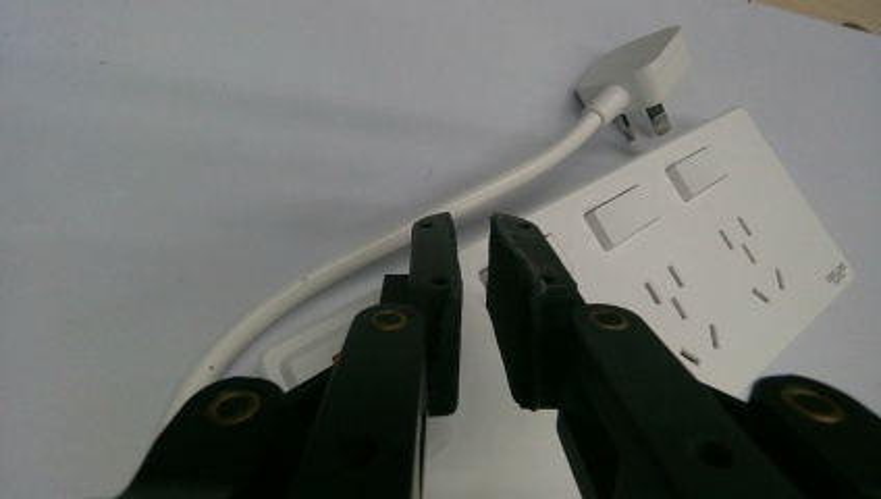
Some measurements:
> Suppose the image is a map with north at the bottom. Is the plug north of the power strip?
no
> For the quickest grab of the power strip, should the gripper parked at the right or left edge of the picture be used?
right
